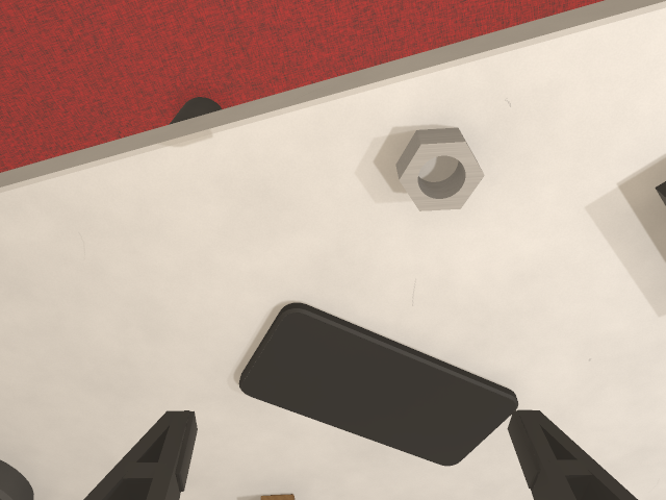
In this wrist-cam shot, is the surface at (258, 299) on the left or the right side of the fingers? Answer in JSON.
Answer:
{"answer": "left"}
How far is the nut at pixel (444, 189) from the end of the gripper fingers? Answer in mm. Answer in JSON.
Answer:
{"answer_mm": 149}
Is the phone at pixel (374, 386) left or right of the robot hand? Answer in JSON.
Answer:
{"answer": "right"}
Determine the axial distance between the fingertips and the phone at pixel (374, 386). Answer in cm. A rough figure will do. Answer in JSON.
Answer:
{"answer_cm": 14}
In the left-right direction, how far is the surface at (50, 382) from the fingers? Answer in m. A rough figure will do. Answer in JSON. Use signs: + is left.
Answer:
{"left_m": 0.18}
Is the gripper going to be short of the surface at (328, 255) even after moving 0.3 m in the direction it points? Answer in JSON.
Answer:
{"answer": false}
